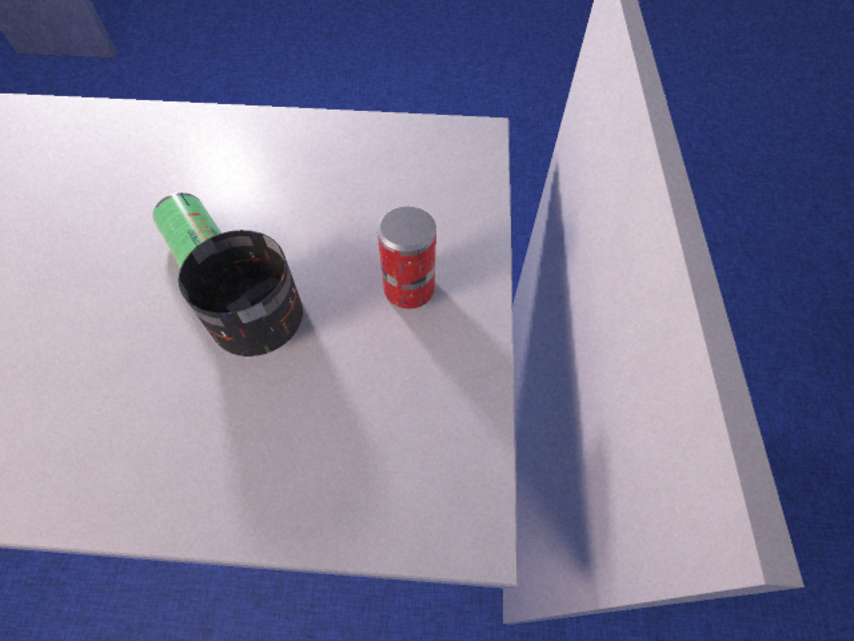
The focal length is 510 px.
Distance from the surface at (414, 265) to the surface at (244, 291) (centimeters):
24 cm
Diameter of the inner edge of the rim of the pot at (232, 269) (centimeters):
11 cm
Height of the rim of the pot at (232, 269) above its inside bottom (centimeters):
9 cm
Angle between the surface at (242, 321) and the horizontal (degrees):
90 deg
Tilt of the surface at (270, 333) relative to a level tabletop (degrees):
90 deg
